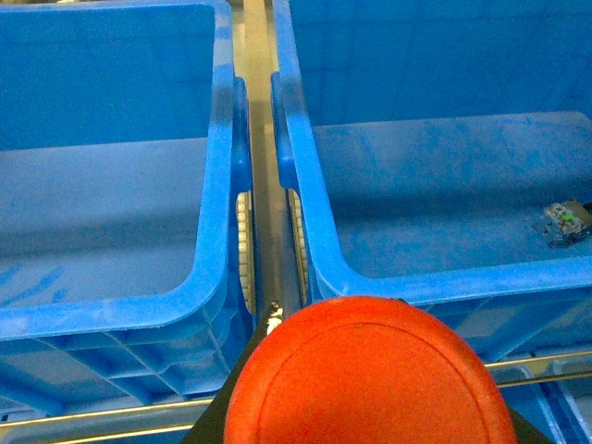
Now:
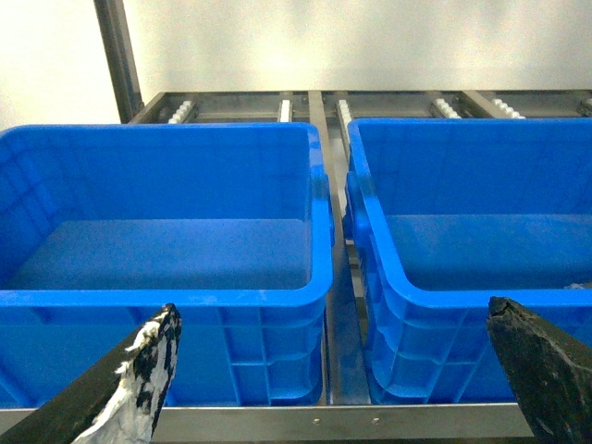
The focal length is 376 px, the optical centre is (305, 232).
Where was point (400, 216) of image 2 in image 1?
[354, 126]
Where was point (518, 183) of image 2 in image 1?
[500, 75]
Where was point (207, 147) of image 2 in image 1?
[75, 42]
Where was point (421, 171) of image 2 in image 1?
[378, 64]
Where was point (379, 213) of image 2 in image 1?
[308, 141]
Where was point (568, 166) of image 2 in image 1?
[564, 48]
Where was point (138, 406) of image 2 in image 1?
on the gripper
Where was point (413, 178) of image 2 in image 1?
[368, 74]
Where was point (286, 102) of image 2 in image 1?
out of view
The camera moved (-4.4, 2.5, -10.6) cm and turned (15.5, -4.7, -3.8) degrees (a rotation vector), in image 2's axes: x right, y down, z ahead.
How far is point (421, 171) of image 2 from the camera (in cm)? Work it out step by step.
Match in image 1: (378, 64)
Lens distortion: small
With the camera's turn undone = (378, 64) rotated by (-15.5, 4.7, 3.8) degrees = (411, 179)
Shift in x = 411 - 421 = -10 px
Pixels from centre = 411 - 305 = 106 px
Depth = (focal length * move right - pixels from centre * move ahead) / shift = (376 * (-4.4) - 106 * (-10.6)) / (-10) = (-1654.4 - (-1123.6)) / (-10) = -530.8 / (-10) = 53.1 cm
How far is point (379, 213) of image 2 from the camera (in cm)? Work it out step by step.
Match in image 1: (308, 141)
Lens distortion: small
With the camera's turn undone = (308, 141) rotated by (-15.5, 4.7, 3.8) degrees = (341, 246)
Shift in x = 341 - 379 = -38 px
Pixels from centre = 341 - 305 = 36 px
Depth = (focal length * move right - pixels from centre * move ahead) / shift = (376 * (-4.4) - 36 * (-10.6)) / (-38) = (-1654.4 - (-381.6)) / (-38) = -1272.8 / (-38) = 33.5 cm
